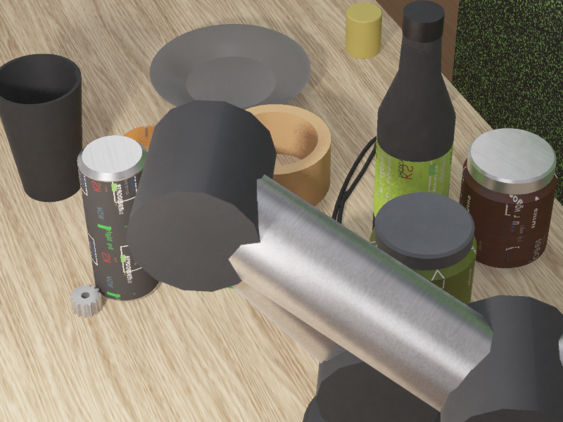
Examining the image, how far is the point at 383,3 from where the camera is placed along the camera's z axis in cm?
278.8

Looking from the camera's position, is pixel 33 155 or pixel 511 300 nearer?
pixel 511 300

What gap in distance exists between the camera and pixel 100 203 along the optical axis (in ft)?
3.231

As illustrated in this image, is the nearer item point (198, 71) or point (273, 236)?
point (273, 236)

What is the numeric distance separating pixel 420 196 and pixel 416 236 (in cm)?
4.3

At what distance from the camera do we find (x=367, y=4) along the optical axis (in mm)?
1302

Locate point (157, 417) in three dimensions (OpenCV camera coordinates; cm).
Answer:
(-9.1, 15.2, 96.7)

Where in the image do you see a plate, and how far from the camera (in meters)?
(231, 67), 1.293 meters

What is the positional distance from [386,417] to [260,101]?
1.572ft

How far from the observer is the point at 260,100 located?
1.252 m

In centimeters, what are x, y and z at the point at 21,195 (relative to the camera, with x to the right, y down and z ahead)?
(-22.9, -1.4, 115.8)

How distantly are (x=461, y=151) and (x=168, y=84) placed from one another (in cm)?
28.7

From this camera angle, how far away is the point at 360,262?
0.748 meters

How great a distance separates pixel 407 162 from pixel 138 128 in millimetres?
254

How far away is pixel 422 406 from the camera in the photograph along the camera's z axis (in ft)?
2.729

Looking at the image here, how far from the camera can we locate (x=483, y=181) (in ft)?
3.374

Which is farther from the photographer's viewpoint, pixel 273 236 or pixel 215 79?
pixel 215 79

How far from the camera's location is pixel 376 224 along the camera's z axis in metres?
0.928
